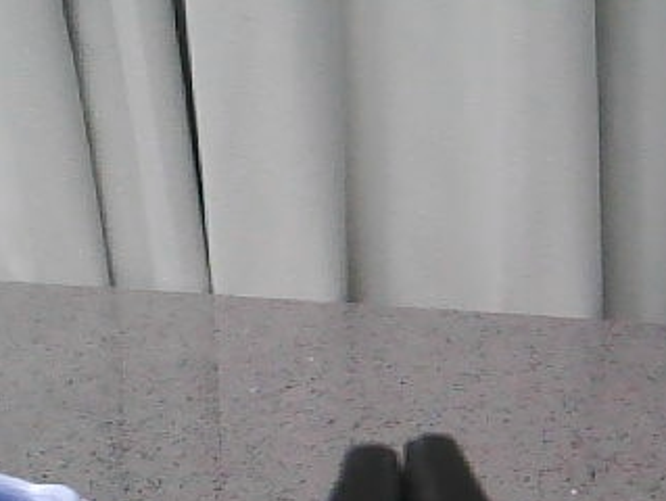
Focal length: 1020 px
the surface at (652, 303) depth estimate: 0.64 m
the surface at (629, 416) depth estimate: 0.51 m
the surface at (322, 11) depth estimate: 0.63 m
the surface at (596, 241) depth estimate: 0.63 m
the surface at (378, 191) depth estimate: 0.68 m
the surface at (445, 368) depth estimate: 0.58 m
